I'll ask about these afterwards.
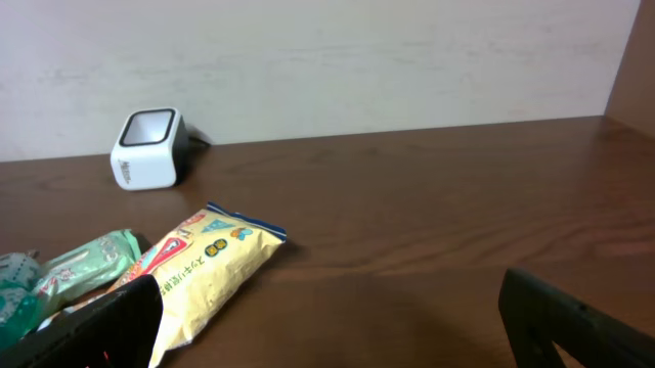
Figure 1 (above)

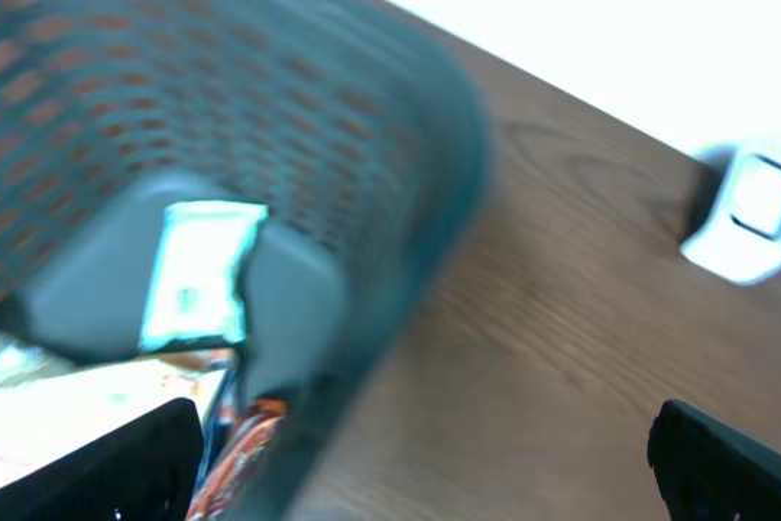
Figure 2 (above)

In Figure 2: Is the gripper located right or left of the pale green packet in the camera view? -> right
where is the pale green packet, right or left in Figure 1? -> left
